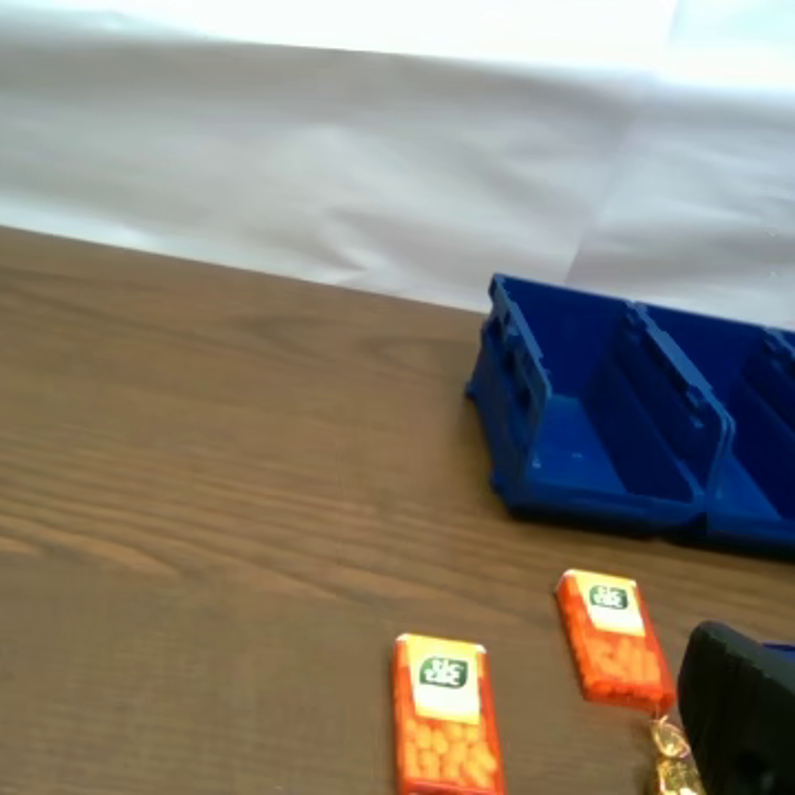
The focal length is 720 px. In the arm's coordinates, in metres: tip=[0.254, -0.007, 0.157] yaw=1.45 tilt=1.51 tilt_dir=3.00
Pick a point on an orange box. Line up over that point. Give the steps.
Orange box: at (447, 727)
Going straight down, the gripper lands: below the image
Offset right in the image ≈ 0.073 m
Offset up in the image ≈ 0.108 m
Image right, in the arm's axes = (cos(yaw), sin(yaw)) = (cos(1.45), sin(1.45)) = (0.121, 0.993)
Image up, in the arm's axes = (-sin(yaw), cos(yaw)) = (-0.993, 0.121)
Move = offset right * image right + offset up * image up = 0.073 * (0.121, 0.993) + 0.108 * (-0.993, 0.121) = (-0.098, 0.086) m
Target = tip + move = (0.254, -0.007) + (-0.098, 0.086) = (0.156, 0.079) m
Distance to move = sqrt((-0.098)^2 + 0.086^2) = 0.130 m
Already lined up (within 0.02 m)? 0.130 >= 0.02, so no
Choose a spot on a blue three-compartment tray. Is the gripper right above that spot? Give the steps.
Blue three-compartment tray: at (685, 422)
Going straight down, the gripper lands: below the image
Offset right in the image ≈ 0.201 m
Offset up in the image ≈ 0.269 m
Image right, in the arm's axes = (cos(yaw), sin(yaw)) = (cos(1.45), sin(1.45)) = (0.121, 0.993)
Image up, in the arm's axes = (-sin(yaw), cos(yaw)) = (-0.993, 0.121)
Move = offset right * image right + offset up * image up = 0.201 * (0.121, 0.993) + 0.269 * (-0.993, 0.121) = (-0.243, 0.232) m
Target = tip + move = (0.254, -0.007) + (-0.243, 0.232) = (0.011, 0.225) m
Distance to move = sqrt((-0.243)^2 + 0.232^2) = 0.336 m
Lined up (within 0.02 m)? 0.336 >= 0.02, so no
